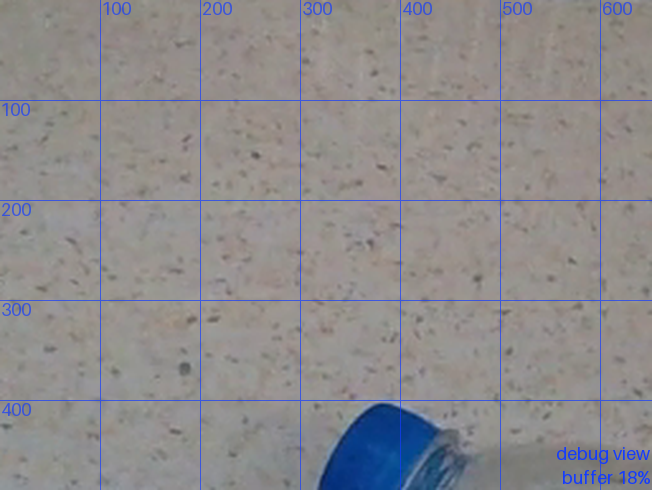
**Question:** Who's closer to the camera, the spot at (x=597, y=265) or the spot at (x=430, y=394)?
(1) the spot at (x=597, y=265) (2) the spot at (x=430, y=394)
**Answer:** 2

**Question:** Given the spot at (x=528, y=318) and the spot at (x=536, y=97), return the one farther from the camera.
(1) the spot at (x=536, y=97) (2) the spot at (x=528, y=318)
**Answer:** 1

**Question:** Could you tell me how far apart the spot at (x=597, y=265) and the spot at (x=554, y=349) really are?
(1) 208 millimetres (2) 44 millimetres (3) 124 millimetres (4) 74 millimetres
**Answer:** 2

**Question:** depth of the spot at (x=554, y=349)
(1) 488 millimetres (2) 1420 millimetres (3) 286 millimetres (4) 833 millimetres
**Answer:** 3

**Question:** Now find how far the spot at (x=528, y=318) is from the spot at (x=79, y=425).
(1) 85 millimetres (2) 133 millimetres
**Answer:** 2

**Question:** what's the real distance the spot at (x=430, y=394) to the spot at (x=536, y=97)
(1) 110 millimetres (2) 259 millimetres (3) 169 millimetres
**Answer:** 3

